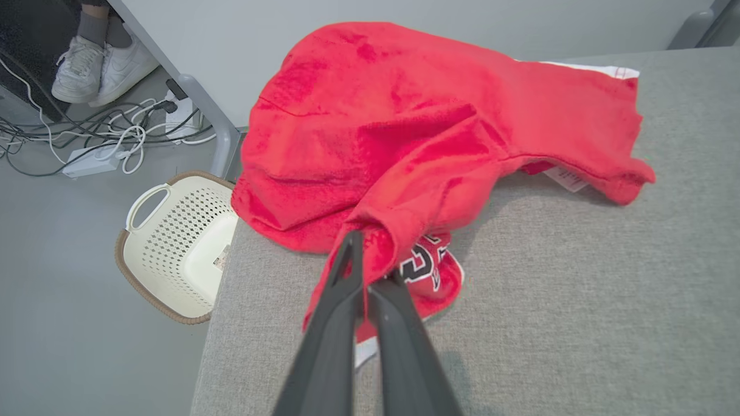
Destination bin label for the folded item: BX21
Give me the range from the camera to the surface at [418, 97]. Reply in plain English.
From where the picture was taken, the surface at [418, 97] is about 202 millimeters away.
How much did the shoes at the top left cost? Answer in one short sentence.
The photo can't tell us what the shoes cost.
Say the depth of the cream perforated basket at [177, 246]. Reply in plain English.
From the lens, the cream perforated basket at [177, 246] is about 660 millimeters away.
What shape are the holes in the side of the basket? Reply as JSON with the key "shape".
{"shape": "round"}
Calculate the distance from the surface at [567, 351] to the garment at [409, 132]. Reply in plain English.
The distance separating the surface at [567, 351] and the garment at [409, 132] is roughly 161 millimeters.
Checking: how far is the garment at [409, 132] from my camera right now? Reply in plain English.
Measured from the camera, the garment at [409, 132] is 190 millimeters away.
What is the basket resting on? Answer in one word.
Floor
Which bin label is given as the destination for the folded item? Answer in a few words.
Bin BX21
